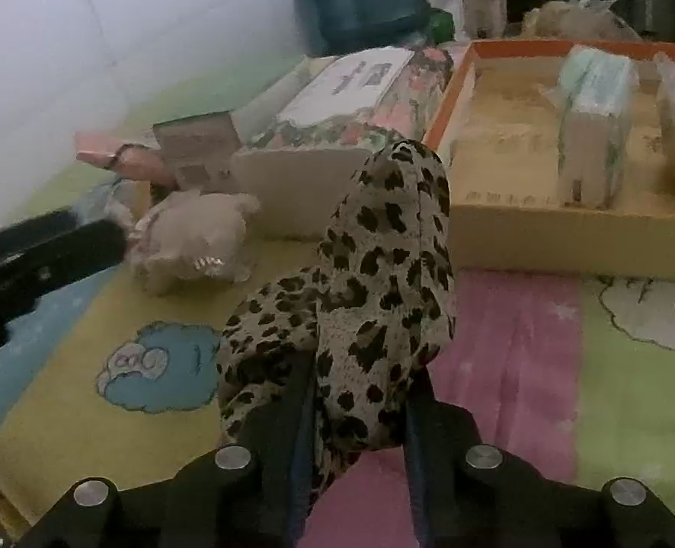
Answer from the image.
<question>What's the distance to the leopard-print cloth seen at column 372, row 273 from the camera position?
[A] 8.1 inches [B] 4.3 inches</question>
<answer>B</answer>
<question>how much further back is the spot at column 408, row 68 compared to the spot at column 399, row 468
[A] 1.9 inches [B] 3.9 inches [C] 16.3 inches [D] 7.9 inches</question>
<answer>B</answer>
<question>Which one is closer up, the spot at column 177, row 495 or the spot at column 215, row 135?
[A] the spot at column 177, row 495 [B] the spot at column 215, row 135</question>
<answer>A</answer>
<question>how far is the spot at column 250, row 380 from the leopard-print cloth seen at column 372, row 273 in real life
[A] 1.8 inches [B] 0.9 inches [C] 0.4 inches [D] 0.2 inches</question>
<answer>A</answer>
<question>Can you tell if the spot at column 250, row 380 is more than 9.5 inches away from the camera?
[A] No [B] Yes</question>
<answer>A</answer>
<question>Nearer to camera: the spot at column 280, row 169, or the spot at column 622, row 269?
[A] the spot at column 622, row 269 [B] the spot at column 280, row 169</question>
<answer>A</answer>
